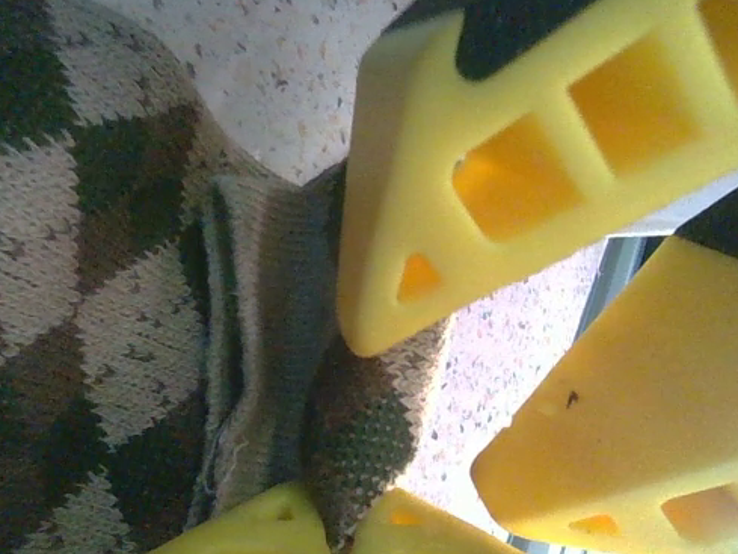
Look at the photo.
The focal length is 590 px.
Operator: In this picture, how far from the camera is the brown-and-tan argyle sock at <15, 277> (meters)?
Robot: Roughly 0.074 meters.
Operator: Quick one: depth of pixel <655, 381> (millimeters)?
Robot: 89 millimeters, roughly.
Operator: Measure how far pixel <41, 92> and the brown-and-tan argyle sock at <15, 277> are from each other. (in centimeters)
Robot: About 2.5 centimeters, straight-line.
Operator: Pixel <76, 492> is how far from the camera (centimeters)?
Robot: 8.0 centimeters.
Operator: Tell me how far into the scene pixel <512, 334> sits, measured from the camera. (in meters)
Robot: 0.219 meters.
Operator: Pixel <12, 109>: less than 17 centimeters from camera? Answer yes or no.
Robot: yes
